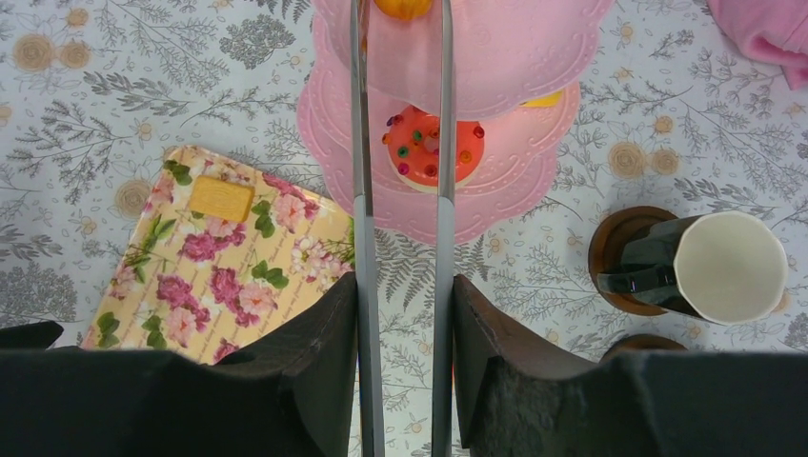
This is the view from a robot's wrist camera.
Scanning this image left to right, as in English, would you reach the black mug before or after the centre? after
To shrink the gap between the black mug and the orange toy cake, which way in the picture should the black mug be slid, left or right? left
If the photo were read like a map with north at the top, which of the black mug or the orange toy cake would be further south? the black mug
